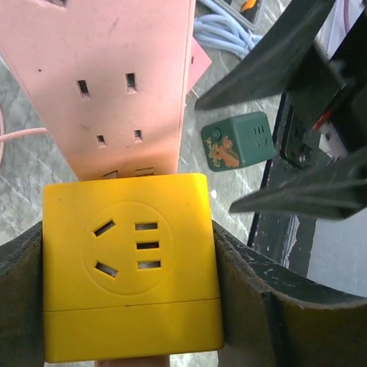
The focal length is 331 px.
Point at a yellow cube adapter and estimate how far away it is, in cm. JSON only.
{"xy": [132, 264], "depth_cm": 10.8}
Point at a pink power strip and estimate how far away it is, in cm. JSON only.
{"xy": [109, 85], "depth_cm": 8.1}
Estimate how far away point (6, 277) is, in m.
0.087
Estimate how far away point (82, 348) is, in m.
0.103
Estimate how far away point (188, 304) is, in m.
0.106
